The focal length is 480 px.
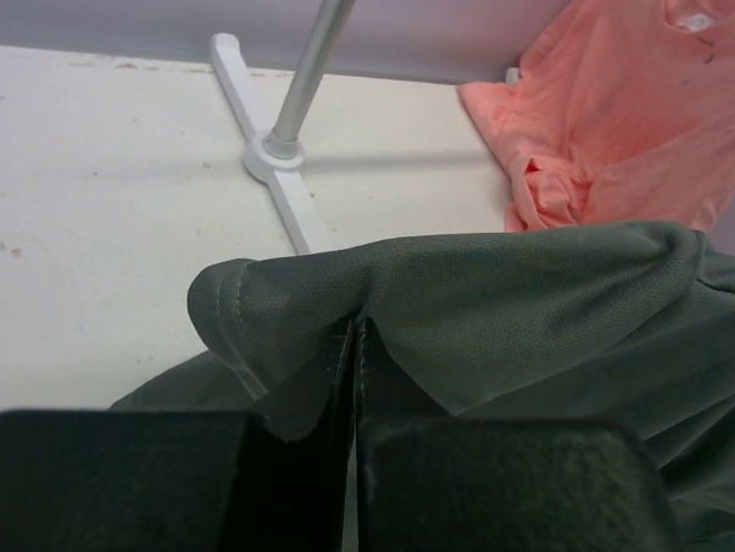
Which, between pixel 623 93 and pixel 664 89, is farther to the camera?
pixel 623 93

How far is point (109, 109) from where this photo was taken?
18.37 inches

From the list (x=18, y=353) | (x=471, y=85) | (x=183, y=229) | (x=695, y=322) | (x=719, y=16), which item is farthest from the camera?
(x=471, y=85)

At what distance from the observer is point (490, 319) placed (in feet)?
0.51

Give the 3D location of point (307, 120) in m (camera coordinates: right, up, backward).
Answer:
(-0.072, 0.188, -0.573)

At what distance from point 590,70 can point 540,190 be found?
26.6 cm

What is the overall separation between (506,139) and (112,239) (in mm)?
519

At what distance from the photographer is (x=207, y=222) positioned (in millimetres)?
439

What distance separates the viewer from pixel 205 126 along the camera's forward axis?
0.50m

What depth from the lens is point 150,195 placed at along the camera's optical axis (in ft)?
1.41

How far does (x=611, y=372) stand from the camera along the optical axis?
176 millimetres

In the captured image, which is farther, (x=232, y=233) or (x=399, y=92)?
(x=399, y=92)

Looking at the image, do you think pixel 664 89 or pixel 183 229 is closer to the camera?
pixel 183 229

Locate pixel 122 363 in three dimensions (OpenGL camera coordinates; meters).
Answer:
(-0.176, -0.063, -0.344)

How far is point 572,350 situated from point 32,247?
38.7cm

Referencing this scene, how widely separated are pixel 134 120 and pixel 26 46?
13.3 centimetres

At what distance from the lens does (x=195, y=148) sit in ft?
1.58

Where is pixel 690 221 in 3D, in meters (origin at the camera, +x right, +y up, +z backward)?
(0.337, 0.057, -0.483)

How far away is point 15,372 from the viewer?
0.32 meters

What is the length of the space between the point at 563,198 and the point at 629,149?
0.15m

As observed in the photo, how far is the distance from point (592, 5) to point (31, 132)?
75.9 centimetres

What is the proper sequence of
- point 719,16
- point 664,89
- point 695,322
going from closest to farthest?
point 695,322 → point 719,16 → point 664,89

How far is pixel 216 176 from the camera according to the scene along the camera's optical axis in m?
0.47
